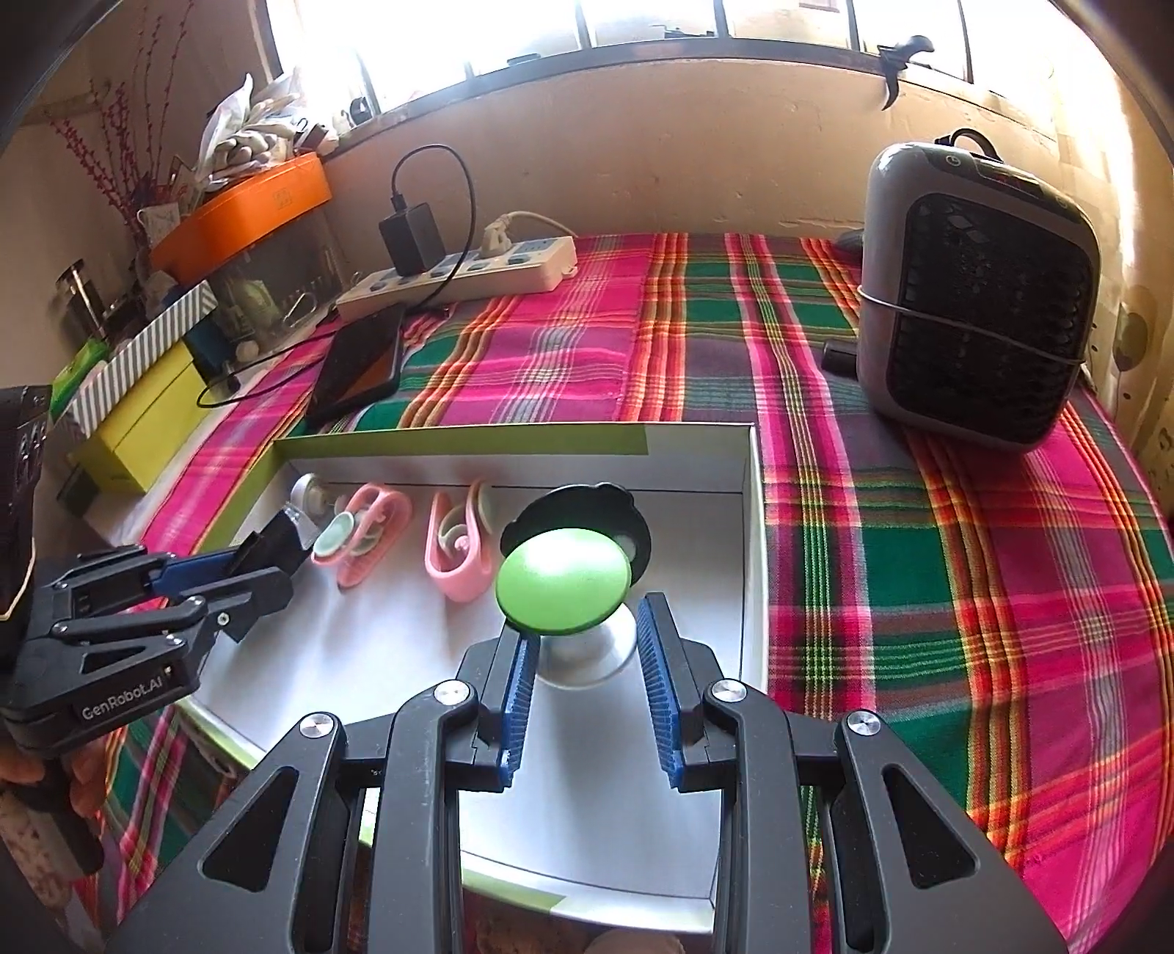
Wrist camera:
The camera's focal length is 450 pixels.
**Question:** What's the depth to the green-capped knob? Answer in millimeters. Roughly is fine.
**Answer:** roughly 106 millimeters

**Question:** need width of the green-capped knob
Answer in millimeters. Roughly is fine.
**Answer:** roughly 32 millimeters

